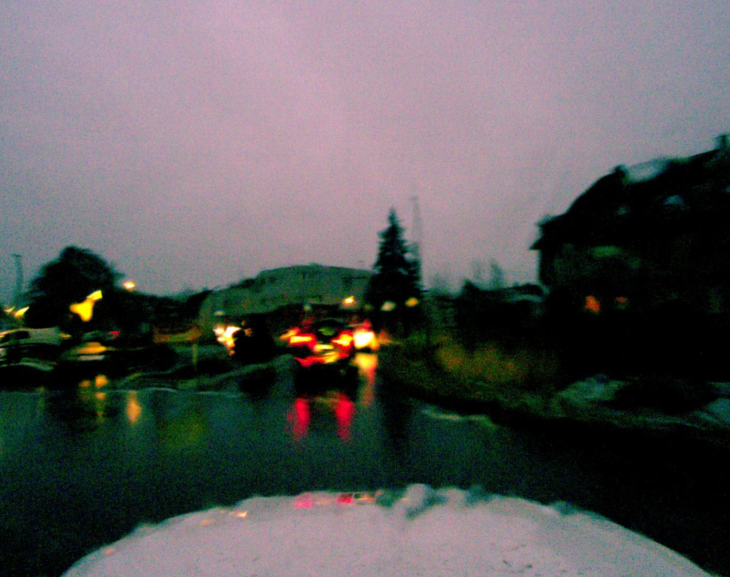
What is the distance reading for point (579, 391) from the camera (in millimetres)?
7911

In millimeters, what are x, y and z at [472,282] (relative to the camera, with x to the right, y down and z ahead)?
(6014, -339, 25958)

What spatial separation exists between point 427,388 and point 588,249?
407 cm

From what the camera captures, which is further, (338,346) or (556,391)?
(338,346)

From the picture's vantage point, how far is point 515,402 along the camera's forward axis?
7524 mm

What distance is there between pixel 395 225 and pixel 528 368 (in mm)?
48444

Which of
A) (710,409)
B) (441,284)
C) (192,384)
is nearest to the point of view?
(710,409)

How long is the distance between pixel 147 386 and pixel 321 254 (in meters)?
30.1

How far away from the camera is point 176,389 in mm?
11697

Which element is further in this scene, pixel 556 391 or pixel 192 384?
pixel 192 384

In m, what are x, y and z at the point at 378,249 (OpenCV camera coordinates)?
(1.76, -4.72, 57.05)

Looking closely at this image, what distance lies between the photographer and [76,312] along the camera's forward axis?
71.8m

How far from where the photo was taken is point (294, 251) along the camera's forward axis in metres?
41.9

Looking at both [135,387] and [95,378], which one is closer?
[135,387]

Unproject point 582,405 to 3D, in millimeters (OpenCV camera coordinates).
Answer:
(3283, 1740, 6844)

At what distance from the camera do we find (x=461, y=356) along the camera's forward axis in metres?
12.1

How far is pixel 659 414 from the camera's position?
6.15 metres

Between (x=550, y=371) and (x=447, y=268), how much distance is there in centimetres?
1996

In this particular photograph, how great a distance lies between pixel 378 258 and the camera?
55632mm

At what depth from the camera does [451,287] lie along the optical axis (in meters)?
28.2

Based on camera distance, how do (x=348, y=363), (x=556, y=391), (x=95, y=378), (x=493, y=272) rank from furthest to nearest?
(x=493, y=272) > (x=95, y=378) > (x=348, y=363) > (x=556, y=391)

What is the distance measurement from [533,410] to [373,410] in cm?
259

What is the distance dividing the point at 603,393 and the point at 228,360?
1134 cm
